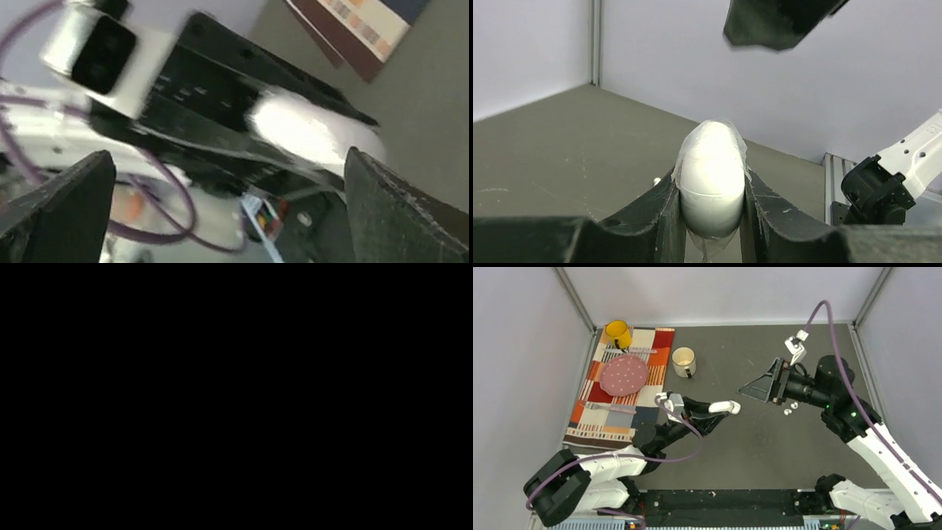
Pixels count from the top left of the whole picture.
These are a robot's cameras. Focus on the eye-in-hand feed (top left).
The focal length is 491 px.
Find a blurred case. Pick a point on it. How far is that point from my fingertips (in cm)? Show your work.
Where the fingertips would meet: at (229, 160), depth ≈ 14.9 cm
Blurred case: at (311, 134), depth ≈ 21.1 cm
Forward = object depth - fingertip depth = 21.1 - 14.9 = 6.2 cm
Right of the fingertips ≈ 3.4 cm
Down from the fingertips ≈ -0.3 cm
Straight-line distance = √(forward² + right² + down²) = √(6.2² + 3.4² + (-0.3)²) = 7.1 cm
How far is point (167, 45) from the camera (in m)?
0.294
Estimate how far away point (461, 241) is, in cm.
8.2
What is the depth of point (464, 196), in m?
0.446
